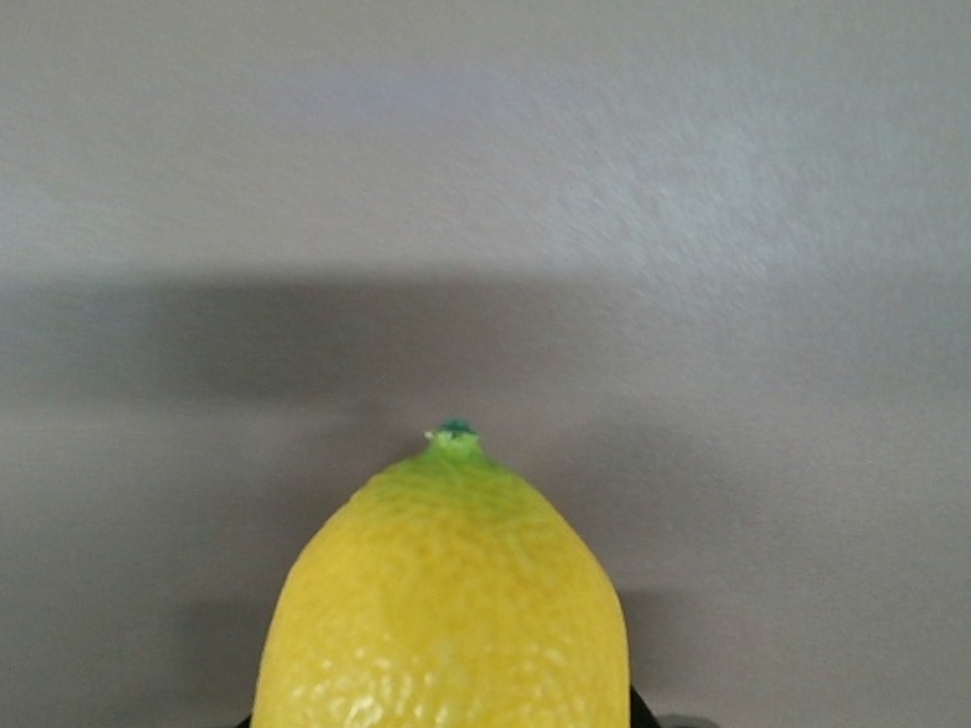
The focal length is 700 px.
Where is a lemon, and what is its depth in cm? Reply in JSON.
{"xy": [443, 691], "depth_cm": 9.2}
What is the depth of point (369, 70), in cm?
15.0
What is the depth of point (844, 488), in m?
0.17
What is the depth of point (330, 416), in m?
0.17
